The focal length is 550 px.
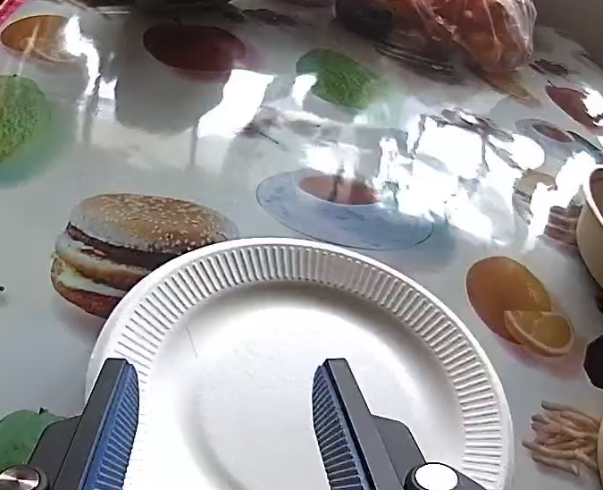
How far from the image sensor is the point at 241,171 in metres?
0.322

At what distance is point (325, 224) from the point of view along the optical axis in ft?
1.022

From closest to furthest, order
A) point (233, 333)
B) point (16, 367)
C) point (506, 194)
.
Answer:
point (16, 367)
point (233, 333)
point (506, 194)

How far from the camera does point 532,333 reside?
0.992ft

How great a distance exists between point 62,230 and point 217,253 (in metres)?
0.081

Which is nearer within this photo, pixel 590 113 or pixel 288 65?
pixel 288 65

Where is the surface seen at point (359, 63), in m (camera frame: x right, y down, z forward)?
(0.054, -0.159, 0.465)

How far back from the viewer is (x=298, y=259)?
265 millimetres

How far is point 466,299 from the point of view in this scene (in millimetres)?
306

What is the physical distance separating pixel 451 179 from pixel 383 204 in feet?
0.241

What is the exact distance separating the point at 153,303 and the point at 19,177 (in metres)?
0.121

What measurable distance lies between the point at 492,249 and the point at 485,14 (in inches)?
12.06

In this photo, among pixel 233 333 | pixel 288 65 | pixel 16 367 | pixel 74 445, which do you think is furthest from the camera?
pixel 288 65

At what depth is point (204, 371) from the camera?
21.7 cm

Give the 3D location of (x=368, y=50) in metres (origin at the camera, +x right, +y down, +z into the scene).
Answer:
(0.066, -0.180, 0.489)

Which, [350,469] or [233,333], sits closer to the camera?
[350,469]

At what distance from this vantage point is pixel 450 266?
0.320m

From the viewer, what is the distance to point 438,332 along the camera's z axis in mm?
255

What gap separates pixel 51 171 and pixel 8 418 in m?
0.146

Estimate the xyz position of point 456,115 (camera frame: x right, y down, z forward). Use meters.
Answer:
(0.135, -0.109, 0.450)

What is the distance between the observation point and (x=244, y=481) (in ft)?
0.614

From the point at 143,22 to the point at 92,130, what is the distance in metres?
0.157

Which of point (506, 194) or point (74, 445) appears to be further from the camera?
point (506, 194)
